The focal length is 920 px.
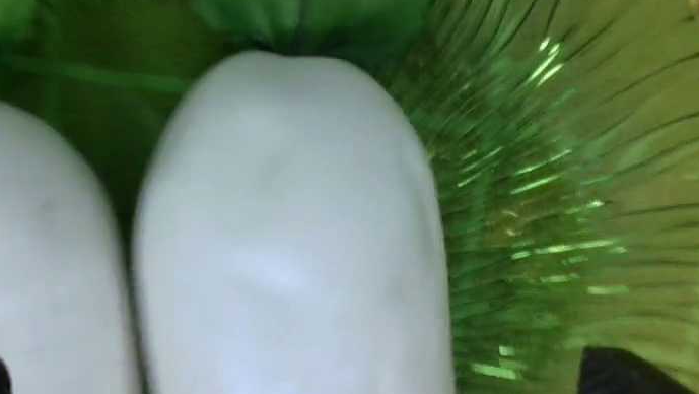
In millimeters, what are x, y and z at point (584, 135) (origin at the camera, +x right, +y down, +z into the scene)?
(42, -11, 169)

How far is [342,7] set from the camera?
0.160 metres

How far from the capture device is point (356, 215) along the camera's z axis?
5.62 inches

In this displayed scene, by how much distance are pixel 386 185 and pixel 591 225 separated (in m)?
0.050

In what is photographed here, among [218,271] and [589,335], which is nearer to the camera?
[218,271]

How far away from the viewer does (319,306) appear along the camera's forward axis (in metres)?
0.142

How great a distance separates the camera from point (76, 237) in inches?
6.23

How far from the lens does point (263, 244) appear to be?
14.2 centimetres

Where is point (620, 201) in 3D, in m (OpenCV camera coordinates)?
(0.049, 0.001, 0.174)

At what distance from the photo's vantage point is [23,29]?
173 mm

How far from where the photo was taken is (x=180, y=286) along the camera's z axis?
14.7 centimetres

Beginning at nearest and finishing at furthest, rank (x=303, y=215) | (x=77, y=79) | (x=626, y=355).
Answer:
(x=626, y=355) < (x=303, y=215) < (x=77, y=79)

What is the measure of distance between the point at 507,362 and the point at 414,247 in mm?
50

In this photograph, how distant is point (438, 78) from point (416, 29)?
0.41 inches

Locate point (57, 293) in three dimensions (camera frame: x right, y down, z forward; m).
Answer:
(-0.050, 0.017, 0.155)

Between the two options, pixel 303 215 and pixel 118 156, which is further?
pixel 118 156

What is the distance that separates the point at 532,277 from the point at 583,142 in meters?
0.028

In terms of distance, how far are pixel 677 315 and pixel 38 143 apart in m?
0.123

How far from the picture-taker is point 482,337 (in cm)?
18.6

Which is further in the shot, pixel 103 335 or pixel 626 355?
pixel 103 335

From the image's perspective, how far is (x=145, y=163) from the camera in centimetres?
18.1

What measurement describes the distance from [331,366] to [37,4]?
89mm

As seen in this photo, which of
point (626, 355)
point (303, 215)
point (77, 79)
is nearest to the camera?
point (626, 355)
